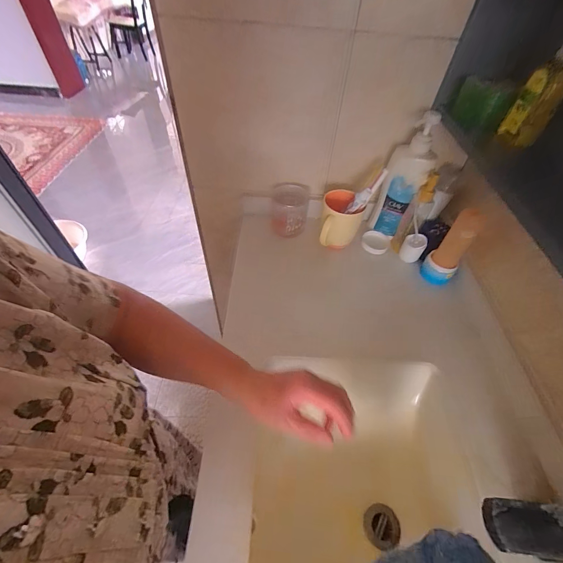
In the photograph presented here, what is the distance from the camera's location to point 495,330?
19.64 inches

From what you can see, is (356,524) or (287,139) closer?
(356,524)

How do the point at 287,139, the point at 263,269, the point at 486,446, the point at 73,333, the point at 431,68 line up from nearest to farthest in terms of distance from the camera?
1. the point at 73,333
2. the point at 486,446
3. the point at 431,68
4. the point at 287,139
5. the point at 263,269

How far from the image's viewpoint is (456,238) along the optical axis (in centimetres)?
52.4

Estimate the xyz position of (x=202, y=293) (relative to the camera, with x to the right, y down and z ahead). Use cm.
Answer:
(-41.7, 6.1, 151.4)

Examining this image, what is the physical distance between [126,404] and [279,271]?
61.4cm

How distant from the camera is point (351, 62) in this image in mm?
466

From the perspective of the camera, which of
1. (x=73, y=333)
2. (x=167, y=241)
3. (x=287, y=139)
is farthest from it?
(x=167, y=241)

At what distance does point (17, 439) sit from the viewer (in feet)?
0.534

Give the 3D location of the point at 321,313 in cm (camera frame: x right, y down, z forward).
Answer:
(11.9, 9.4, 84.9)

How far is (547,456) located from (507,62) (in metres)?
0.560

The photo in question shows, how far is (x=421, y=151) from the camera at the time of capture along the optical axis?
0.520 meters

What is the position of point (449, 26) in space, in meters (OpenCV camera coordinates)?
(0.319, -0.484, 0.546)

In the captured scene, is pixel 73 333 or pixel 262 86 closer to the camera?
pixel 73 333

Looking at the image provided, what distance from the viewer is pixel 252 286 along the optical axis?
87.1cm

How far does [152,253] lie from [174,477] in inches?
63.41

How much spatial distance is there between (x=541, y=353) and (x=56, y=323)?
58.5 centimetres

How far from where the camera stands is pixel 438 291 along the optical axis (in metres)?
0.607

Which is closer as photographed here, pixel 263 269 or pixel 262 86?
pixel 262 86

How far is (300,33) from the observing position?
467 mm

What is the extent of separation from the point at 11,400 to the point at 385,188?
614 mm

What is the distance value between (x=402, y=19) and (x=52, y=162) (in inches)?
105.45

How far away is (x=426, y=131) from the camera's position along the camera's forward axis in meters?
0.500
